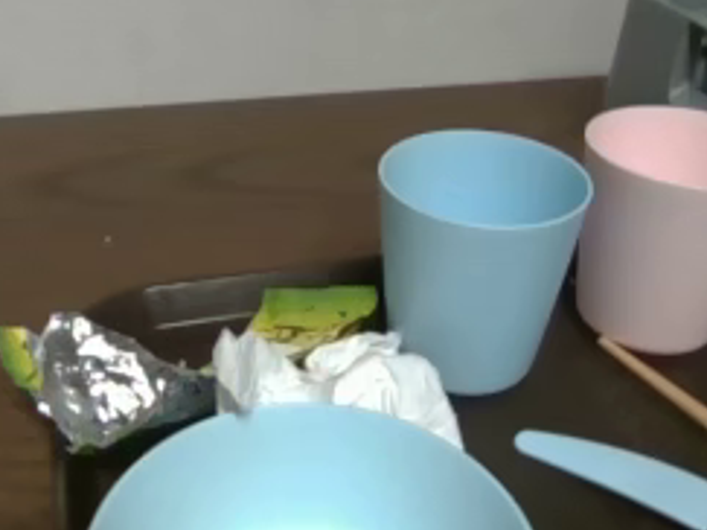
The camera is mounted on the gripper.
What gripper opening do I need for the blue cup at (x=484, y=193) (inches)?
It's about 2.5 in across.
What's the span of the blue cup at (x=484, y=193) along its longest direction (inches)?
I'd put the blue cup at (x=484, y=193) at 3.9 in.
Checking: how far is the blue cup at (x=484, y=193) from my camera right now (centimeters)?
It's roughly 36.8 cm from the lens.
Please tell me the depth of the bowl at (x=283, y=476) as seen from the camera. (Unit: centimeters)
Close to 28.5 cm.
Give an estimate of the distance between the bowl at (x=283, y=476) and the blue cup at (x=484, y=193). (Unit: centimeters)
Straight line: 14.7 cm.
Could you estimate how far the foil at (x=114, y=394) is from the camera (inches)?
That's 13.0 in.
